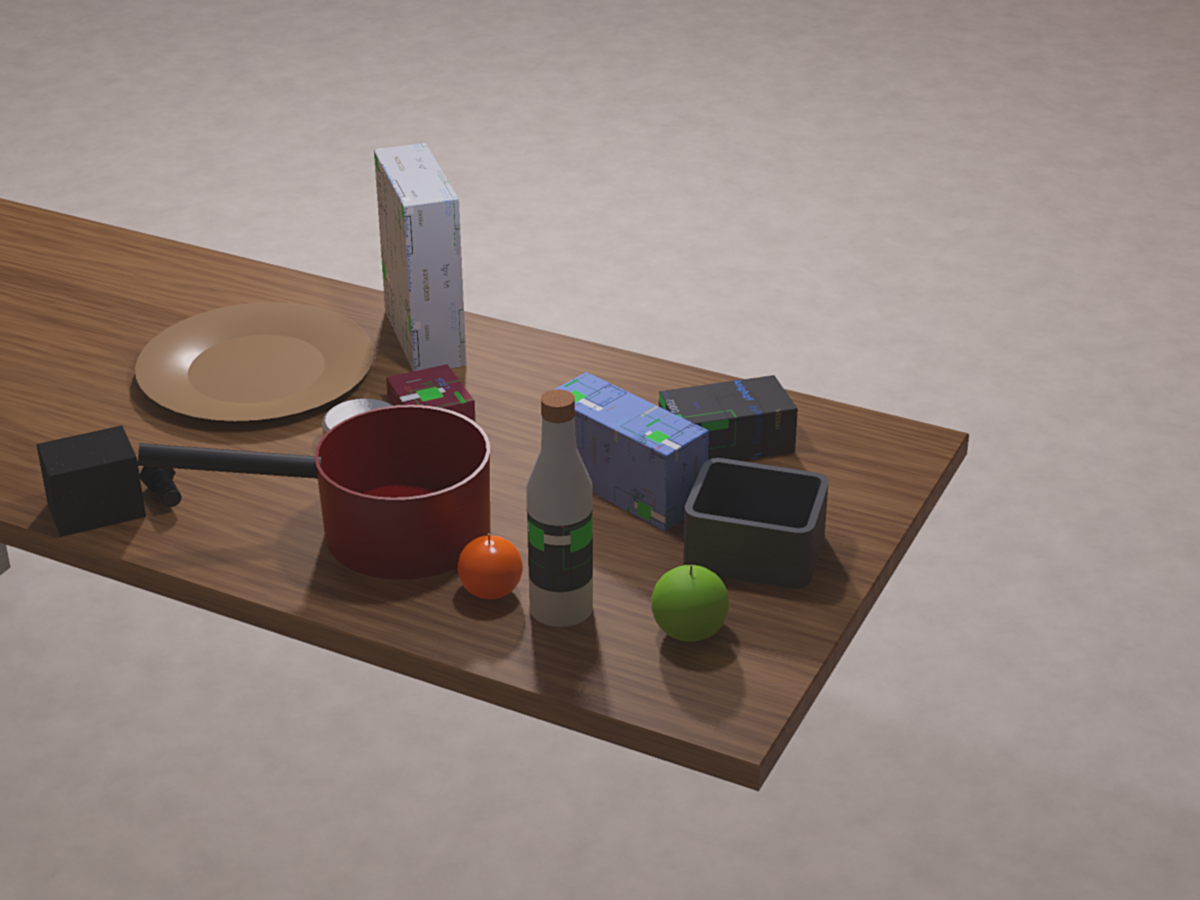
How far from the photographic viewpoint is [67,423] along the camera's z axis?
6.930 ft

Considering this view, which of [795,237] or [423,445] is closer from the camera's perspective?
[423,445]

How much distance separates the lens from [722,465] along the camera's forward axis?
6.319 ft

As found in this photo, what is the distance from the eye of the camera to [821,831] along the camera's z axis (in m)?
2.52

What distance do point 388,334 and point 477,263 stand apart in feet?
5.27

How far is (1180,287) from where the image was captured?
12.383ft

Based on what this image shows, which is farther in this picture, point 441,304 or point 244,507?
point 441,304

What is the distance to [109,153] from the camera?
4.32 metres

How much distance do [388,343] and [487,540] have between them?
0.50 meters

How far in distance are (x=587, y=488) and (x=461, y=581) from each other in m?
0.17

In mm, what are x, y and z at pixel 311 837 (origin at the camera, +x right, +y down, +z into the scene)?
(-373, 501, 2509)

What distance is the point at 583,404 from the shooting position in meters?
1.97

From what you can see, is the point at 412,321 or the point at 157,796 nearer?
the point at 412,321

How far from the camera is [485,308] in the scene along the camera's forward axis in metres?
3.71

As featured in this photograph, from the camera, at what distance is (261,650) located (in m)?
2.83

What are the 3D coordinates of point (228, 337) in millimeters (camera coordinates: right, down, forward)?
(-433, -131, 2261)

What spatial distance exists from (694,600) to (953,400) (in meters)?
1.77
